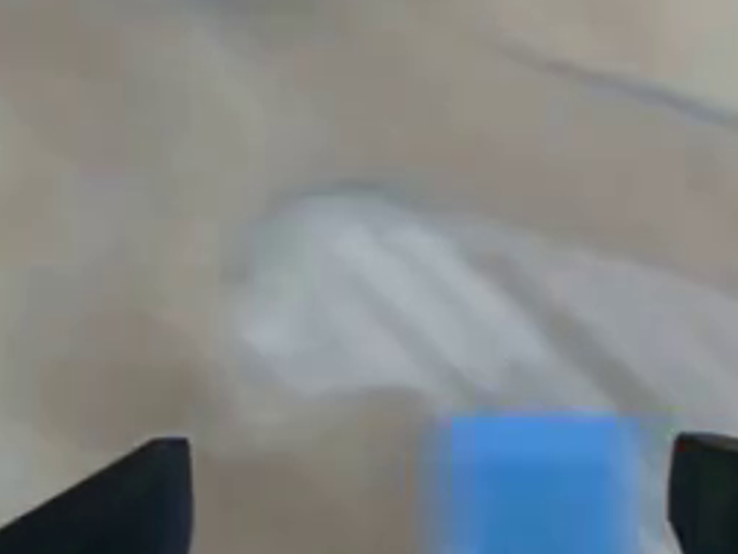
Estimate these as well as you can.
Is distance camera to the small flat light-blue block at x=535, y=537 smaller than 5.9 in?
No.

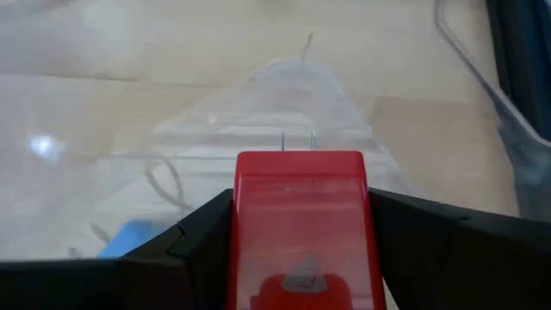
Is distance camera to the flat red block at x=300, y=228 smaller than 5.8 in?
Yes.

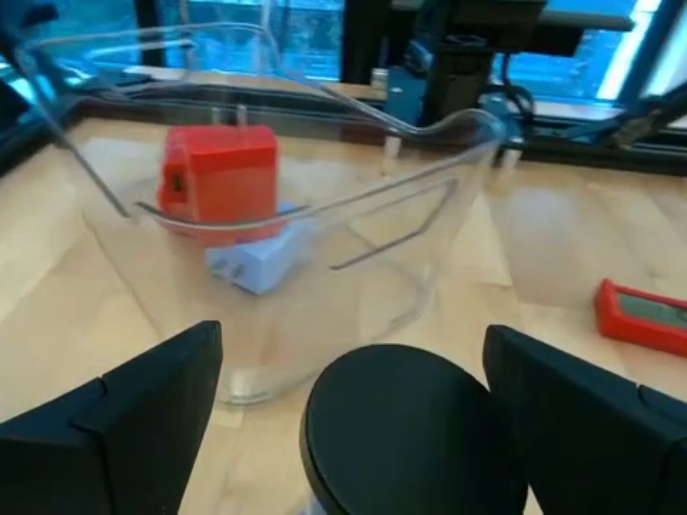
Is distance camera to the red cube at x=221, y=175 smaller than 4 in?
No.

